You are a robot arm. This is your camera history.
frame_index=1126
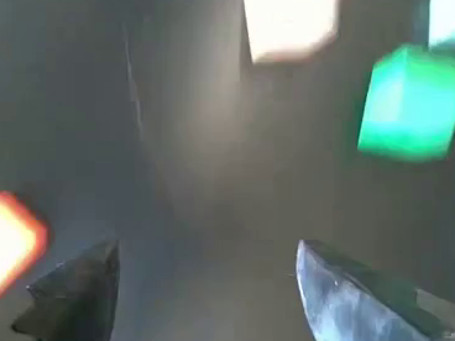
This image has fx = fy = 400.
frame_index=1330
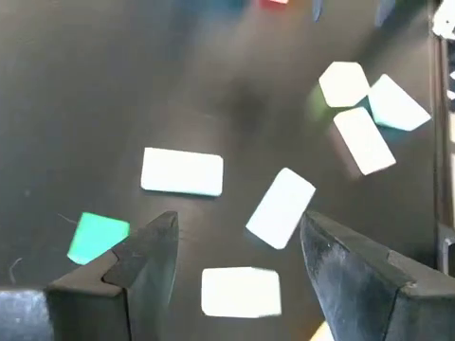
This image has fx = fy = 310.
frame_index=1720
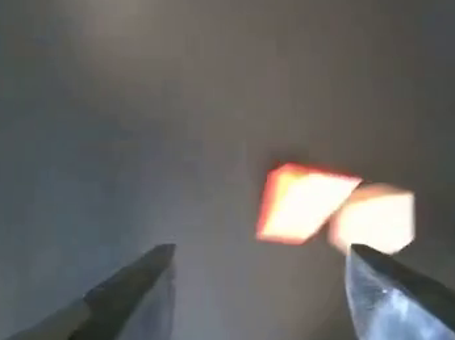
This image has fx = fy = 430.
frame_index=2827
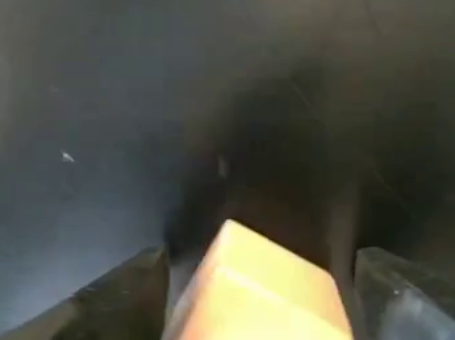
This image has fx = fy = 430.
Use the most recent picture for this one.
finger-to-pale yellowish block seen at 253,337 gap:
3.0cm
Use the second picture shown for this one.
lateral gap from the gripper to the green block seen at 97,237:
left: 8.4cm
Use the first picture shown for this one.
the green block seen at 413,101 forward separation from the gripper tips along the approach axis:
8.2cm
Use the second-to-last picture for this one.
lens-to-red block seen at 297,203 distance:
23.8cm
